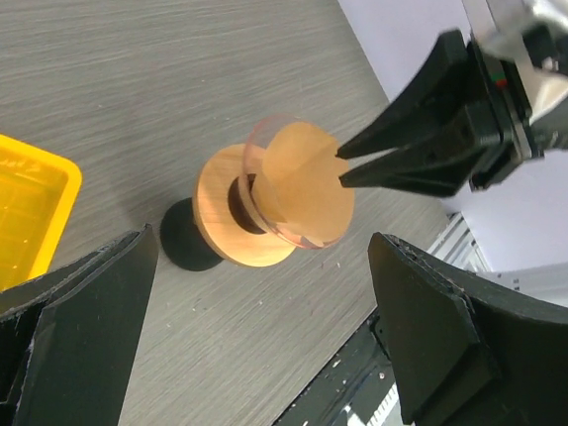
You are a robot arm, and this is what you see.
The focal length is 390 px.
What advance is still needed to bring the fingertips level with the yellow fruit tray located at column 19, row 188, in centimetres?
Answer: 16.6 cm.
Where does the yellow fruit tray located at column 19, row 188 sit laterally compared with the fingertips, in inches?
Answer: Left by 9.6 in.
